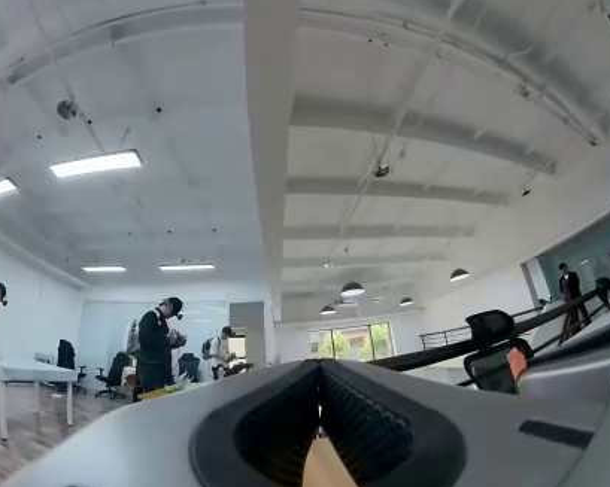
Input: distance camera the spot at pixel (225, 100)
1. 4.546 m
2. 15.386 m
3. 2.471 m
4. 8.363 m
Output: 3.
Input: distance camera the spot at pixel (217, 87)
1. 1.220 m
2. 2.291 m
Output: 2.
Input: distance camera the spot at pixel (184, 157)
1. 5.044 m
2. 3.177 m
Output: 2.
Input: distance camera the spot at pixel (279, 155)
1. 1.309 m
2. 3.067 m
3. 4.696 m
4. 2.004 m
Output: 1.
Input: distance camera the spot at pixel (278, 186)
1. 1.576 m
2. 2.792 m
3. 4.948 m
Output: 1.
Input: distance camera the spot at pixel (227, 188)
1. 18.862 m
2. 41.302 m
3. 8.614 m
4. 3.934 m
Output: 4.
